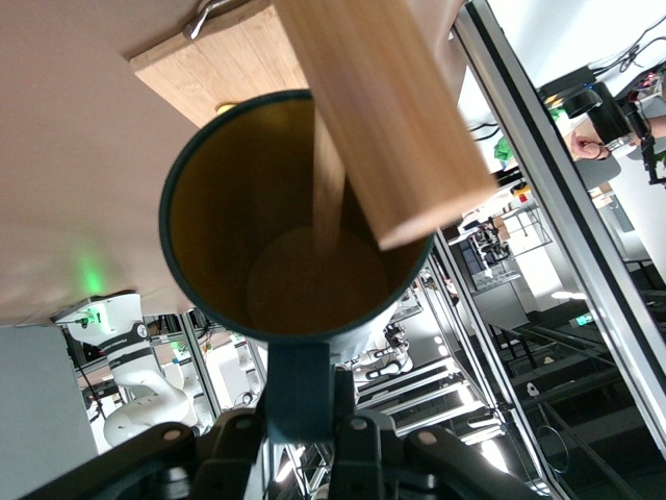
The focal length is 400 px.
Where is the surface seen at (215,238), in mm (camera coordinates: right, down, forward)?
(-46, -6, 154)

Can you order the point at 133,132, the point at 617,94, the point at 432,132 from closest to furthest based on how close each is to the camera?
1. the point at 432,132
2. the point at 133,132
3. the point at 617,94

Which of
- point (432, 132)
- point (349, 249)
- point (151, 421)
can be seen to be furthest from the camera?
point (151, 421)

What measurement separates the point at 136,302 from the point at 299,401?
3.917 ft

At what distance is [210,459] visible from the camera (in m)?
0.10

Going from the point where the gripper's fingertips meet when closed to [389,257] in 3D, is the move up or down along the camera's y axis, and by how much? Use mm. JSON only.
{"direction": "up", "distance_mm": 61}

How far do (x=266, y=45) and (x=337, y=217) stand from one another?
334 millimetres

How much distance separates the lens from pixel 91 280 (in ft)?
3.04

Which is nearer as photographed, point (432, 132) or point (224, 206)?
point (432, 132)

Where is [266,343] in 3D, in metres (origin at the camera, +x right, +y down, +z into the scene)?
(-0.020, 0.025, 0.114)

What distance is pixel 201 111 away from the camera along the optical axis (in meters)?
0.48

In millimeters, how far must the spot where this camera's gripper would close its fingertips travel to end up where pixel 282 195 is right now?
90

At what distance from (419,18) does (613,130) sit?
0.88m

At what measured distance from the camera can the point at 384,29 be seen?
0.07 meters

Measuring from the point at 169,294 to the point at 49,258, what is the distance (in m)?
0.67

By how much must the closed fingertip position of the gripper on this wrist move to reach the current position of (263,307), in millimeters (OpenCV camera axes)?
(-25, -36, 32)

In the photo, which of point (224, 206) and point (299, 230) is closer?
point (224, 206)

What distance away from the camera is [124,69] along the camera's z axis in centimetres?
38.7

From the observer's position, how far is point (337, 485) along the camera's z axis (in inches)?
3.39

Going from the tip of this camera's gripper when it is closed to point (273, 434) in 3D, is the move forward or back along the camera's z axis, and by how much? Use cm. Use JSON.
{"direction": "back", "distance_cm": 4.8}

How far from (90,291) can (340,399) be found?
3.497 ft

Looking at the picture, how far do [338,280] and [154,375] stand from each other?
1.09 metres

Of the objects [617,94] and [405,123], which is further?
[617,94]

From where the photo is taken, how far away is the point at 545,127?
46.7cm

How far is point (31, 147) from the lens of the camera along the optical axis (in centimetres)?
43.5

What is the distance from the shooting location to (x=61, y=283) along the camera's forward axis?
0.87m

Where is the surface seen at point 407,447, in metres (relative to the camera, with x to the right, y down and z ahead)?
(0.019, 0.052, 0.109)
